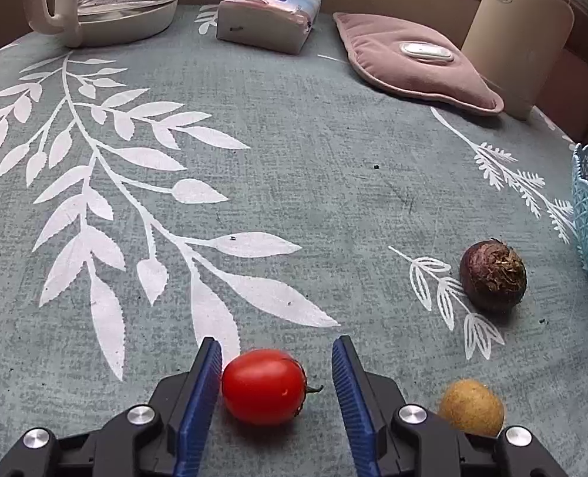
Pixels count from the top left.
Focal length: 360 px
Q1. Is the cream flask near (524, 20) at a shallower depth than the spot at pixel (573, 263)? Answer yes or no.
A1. No

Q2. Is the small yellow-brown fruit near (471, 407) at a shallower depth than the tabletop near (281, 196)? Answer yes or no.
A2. Yes

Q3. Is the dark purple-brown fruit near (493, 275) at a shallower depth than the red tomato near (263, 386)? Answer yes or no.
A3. No

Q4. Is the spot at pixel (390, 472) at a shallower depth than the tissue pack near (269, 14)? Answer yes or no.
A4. Yes

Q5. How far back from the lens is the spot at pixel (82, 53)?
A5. ~11.1 in

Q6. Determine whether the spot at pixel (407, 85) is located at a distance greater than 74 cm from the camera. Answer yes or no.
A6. No

